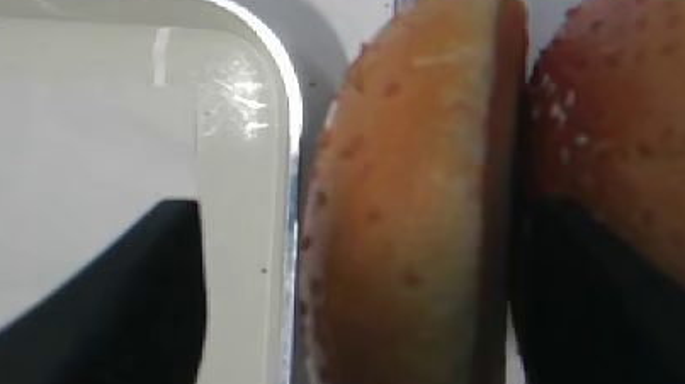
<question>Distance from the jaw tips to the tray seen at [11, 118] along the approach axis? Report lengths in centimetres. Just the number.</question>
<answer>9.8</answer>
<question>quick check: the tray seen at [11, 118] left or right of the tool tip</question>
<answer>left</answer>
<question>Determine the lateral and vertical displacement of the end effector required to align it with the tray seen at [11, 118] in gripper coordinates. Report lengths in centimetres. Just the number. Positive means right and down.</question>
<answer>-9.4, 2.1</answer>
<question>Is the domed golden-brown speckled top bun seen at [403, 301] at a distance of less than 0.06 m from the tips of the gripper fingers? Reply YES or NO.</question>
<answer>YES</answer>
